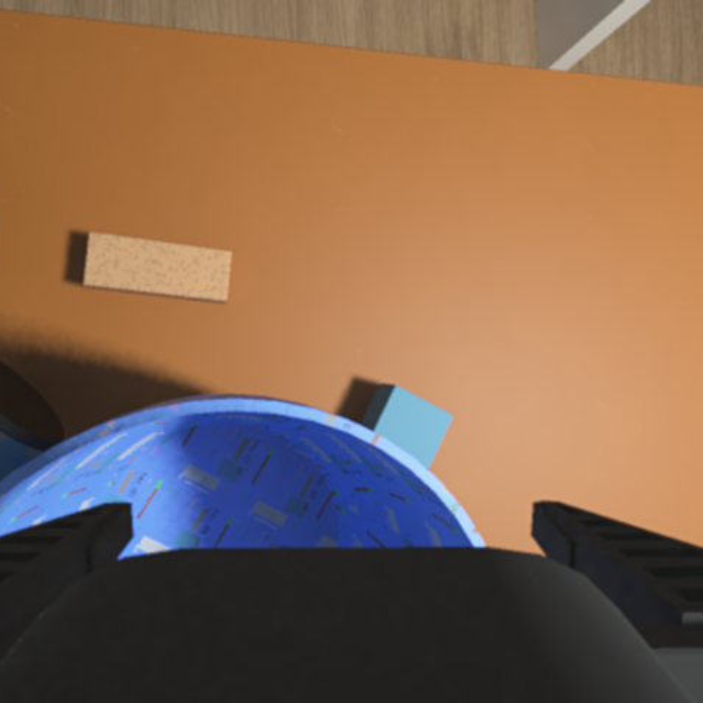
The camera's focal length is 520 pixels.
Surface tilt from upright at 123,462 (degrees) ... 17
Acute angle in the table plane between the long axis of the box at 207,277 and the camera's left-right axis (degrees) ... 5
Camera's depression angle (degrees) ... 76
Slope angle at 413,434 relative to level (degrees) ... 0
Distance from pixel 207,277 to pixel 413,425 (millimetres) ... 169
